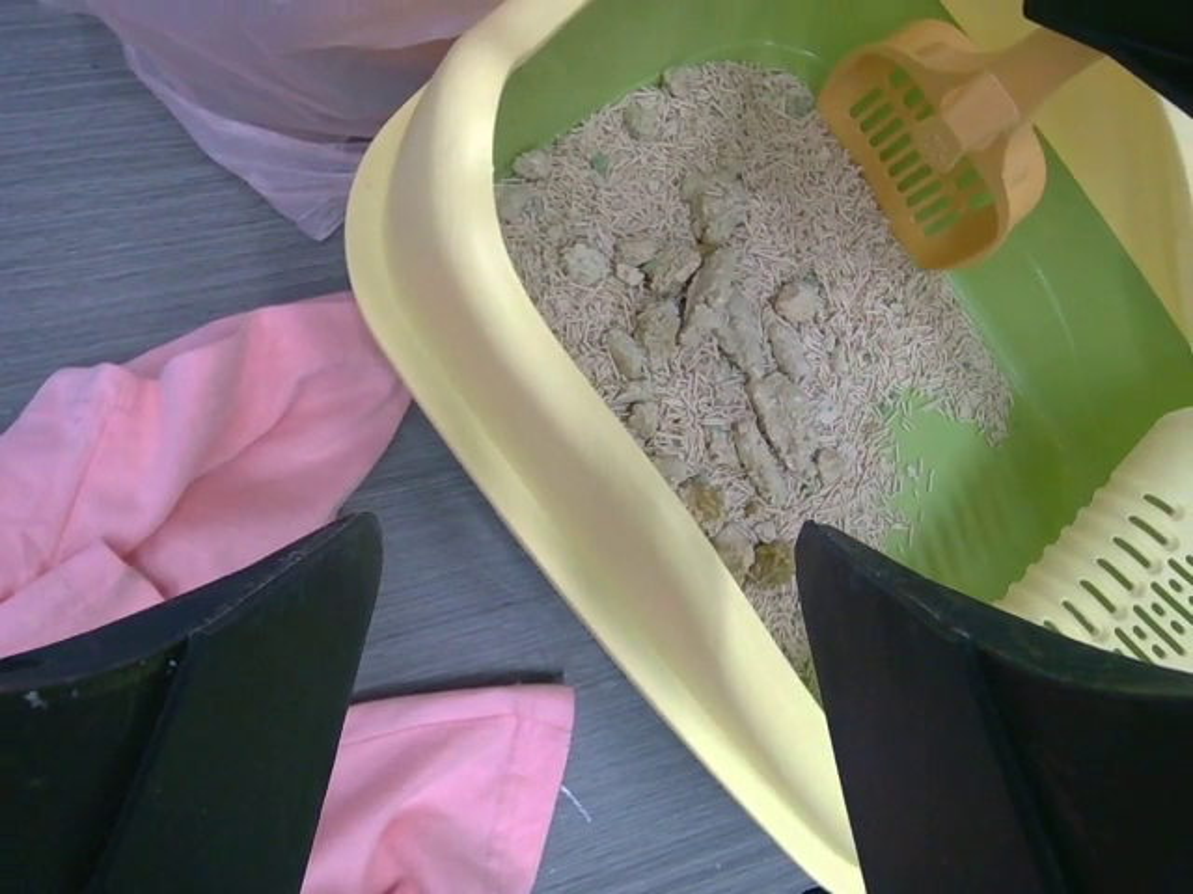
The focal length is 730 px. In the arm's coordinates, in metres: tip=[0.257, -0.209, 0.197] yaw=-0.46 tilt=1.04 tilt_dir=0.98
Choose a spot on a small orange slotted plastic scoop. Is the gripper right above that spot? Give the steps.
Small orange slotted plastic scoop: pixel (929, 110)
Where the gripper would land: (524, 540)
Error right in the picture: about 0.156 m
Error up in the picture: about 0.173 m
Picture right, in the arm's axes = (cos(yaw), sin(yaw)) = (cos(-0.46), sin(-0.46)) = (0.896, -0.444)
Picture up, in the arm's axes = (-sin(yaw), cos(yaw)) = (0.444, 0.896)
Move = error right * picture right + error up * picture up = 0.156 * (0.896, -0.444) + 0.173 * (0.444, 0.896) = (0.217, 0.086) m
Goal = tip + move = (0.257, -0.209) + (0.217, 0.086) = (0.474, -0.123) m
Distance to move = sqrt(0.217^2 + 0.086^2) = 0.233 m
Lined up (within 0.02 m)? 0.233 >= 0.02, so no
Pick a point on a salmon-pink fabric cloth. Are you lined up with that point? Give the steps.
Salmon-pink fabric cloth: pixel (163, 470)
Where the gripper would land: (524, 540)
Error right in the picture: about -0.127 m
Error up in the picture: about 0.023 m
Picture right, in the arm's axes = (cos(yaw), sin(yaw)) = (cos(-0.46), sin(-0.46)) = (0.896, -0.444)
Picture up, in the arm's axes = (-sin(yaw), cos(yaw)) = (0.444, 0.896)
Move = error right * picture right + error up * picture up = -0.127 * (0.896, -0.444) + 0.023 * (0.444, 0.896) = (-0.104, 0.077) m
Goal = tip + move = (0.257, -0.209) + (-0.104, 0.077) = (0.153, -0.132) m
Distance to move = sqrt((-0.104)^2 + 0.077^2) = 0.129 m
Lined up (within 0.02 m)? 0.129 >= 0.02, so no
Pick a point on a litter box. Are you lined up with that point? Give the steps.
Litter box: pixel (1067, 306)
Where the gripper would land: (524, 540)
Error right in the picture: about 0.257 m
Error up in the picture: about 0.114 m
Picture right, in the arm's axes = (cos(yaw), sin(yaw)) = (cos(-0.46), sin(-0.46)) = (0.896, -0.444)
Picture up, in the arm's axes = (-sin(yaw), cos(yaw)) = (0.444, 0.896)
Move = error right * picture right + error up * picture up = 0.257 * (0.896, -0.444) + 0.114 * (0.444, 0.896) = (0.281, -0.012) m
Goal = tip + move = (0.257, -0.209) + (0.281, -0.012) = (0.538, -0.221) m
Distance to move = sqrt(0.281^2 + (-0.012)^2) = 0.281 m
Lined up (within 0.02 m)? 0.281 >= 0.02, so no
